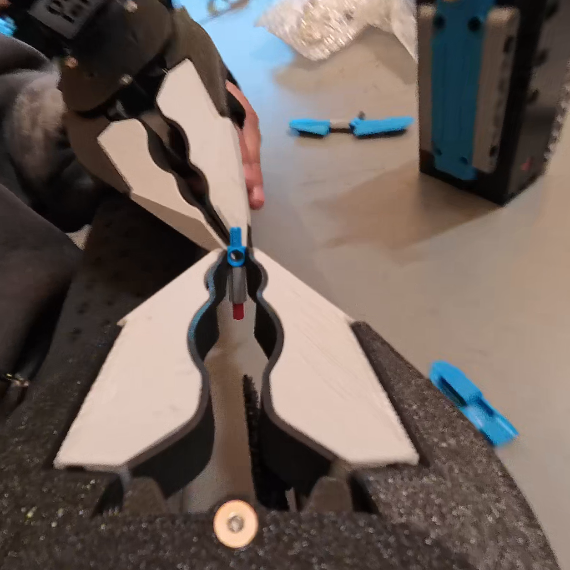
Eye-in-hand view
In this photo, of point (268, 493) and point (291, 481), the more distant one is point (268, 493).
The range from the camera to point (74, 481) is 5.6 cm.
For point (225, 228) versus point (333, 23), closer to the camera is point (225, 228).
The camera sees point (175, 349) at a depth of 8.4 cm.
